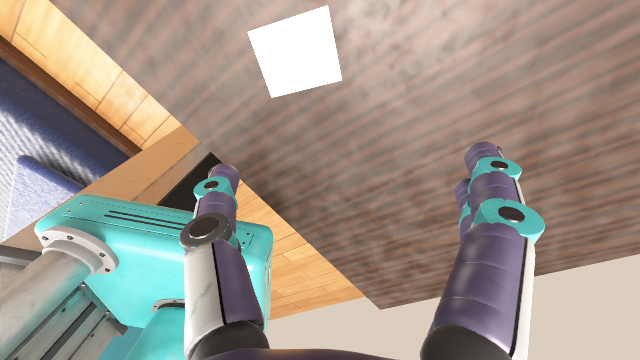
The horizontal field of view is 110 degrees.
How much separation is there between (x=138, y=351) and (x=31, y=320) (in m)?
0.130

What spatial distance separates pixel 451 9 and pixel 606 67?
7.64 inches

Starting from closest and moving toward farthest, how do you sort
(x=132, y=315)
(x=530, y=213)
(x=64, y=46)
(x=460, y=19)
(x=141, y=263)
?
(x=530, y=213) < (x=460, y=19) < (x=141, y=263) < (x=132, y=315) < (x=64, y=46)

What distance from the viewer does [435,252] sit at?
1.550ft

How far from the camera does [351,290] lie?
6.576 ft

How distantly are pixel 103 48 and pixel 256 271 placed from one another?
1.181 feet

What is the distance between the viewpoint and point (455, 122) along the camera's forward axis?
1.028ft

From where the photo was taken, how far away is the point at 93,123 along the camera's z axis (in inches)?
47.27

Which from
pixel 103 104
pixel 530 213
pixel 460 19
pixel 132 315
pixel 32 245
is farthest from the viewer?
pixel 103 104

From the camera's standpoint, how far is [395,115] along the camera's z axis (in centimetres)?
31.6

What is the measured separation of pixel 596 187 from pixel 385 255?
1.152 ft

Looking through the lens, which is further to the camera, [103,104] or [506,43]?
[103,104]

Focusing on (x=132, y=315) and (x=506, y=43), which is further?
(x=132, y=315)

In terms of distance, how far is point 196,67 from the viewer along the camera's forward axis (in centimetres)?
30.6

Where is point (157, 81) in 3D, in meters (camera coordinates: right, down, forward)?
(-0.230, -0.140, 0.323)

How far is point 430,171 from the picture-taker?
36.2cm

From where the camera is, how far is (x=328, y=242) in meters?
0.489

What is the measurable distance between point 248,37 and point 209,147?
184 millimetres

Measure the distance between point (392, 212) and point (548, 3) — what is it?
321 millimetres

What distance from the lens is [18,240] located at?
0.336 meters

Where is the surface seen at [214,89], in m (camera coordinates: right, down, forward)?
(-0.149, -0.128, 0.321)

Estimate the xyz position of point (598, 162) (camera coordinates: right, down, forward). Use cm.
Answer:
(39.8, -2.5, 32.5)

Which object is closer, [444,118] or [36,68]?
[444,118]
